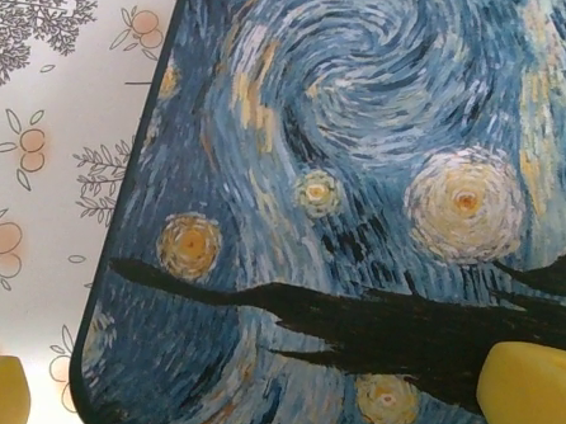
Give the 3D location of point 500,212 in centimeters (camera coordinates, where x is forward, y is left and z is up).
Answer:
(10.5, -4.5, 0.0)

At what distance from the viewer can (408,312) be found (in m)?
0.102

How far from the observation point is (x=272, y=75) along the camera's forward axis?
0.358ft

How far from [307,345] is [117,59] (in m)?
0.136

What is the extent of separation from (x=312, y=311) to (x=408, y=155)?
0.039m

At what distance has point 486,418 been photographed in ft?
0.322

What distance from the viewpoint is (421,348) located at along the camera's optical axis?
0.101 meters

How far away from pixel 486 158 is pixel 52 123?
150mm

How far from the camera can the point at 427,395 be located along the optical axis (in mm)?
99

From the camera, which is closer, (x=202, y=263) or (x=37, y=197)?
(x=202, y=263)

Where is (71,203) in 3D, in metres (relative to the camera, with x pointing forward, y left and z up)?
(0.175, 0.077, 0.003)

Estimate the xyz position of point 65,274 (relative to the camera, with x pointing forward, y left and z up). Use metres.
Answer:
(0.171, 0.077, -0.022)

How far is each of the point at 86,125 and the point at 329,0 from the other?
0.355 feet

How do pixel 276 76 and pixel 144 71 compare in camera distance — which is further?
pixel 144 71

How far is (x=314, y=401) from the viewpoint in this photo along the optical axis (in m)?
0.099

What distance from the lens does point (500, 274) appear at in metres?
0.102

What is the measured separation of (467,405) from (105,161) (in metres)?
0.139

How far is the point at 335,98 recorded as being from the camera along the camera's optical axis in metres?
0.108

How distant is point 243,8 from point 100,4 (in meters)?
0.102

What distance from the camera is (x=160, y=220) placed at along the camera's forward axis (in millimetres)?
104

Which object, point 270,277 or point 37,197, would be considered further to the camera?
point 37,197
